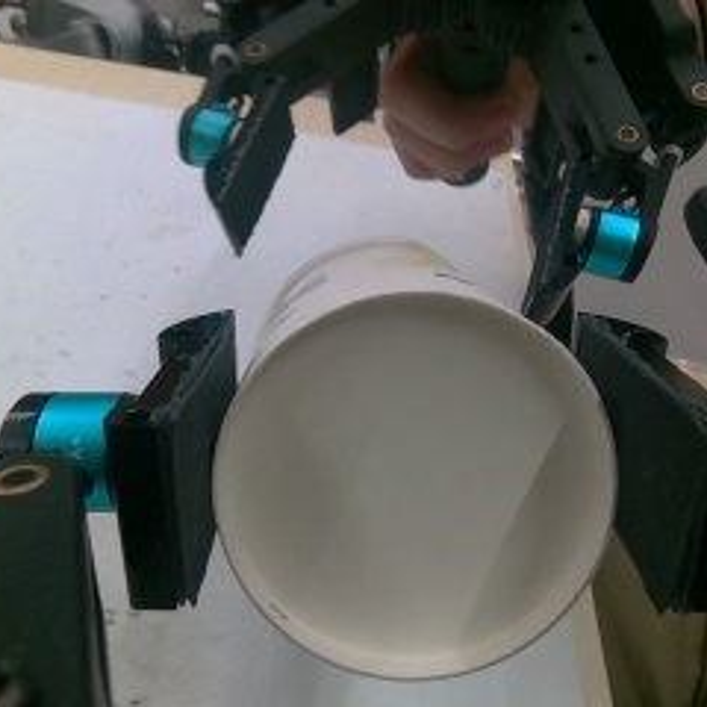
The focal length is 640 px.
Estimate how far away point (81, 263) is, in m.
0.34
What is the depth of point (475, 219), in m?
0.43
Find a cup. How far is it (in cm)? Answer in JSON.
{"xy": [413, 463], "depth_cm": 8.8}
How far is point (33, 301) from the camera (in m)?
0.31
